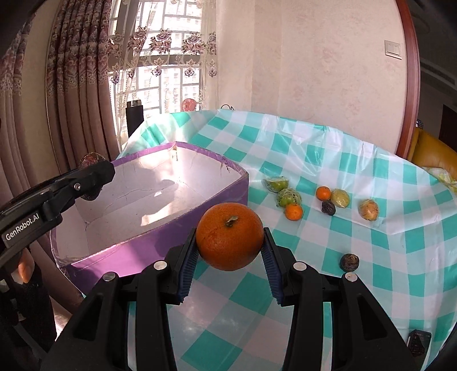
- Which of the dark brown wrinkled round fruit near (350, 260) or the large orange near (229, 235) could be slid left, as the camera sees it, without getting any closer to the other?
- The large orange
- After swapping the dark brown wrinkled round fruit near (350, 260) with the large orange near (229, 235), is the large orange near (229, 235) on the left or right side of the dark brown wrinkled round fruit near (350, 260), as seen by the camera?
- Right
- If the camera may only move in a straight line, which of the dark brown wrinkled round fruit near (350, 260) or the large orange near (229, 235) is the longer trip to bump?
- The dark brown wrinkled round fruit
